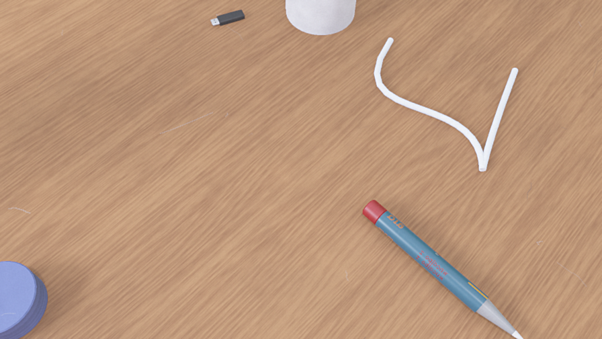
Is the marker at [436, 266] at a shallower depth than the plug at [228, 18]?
yes

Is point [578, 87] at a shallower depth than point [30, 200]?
no

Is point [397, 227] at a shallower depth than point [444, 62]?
yes

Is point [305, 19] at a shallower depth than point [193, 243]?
no

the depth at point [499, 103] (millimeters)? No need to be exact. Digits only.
491

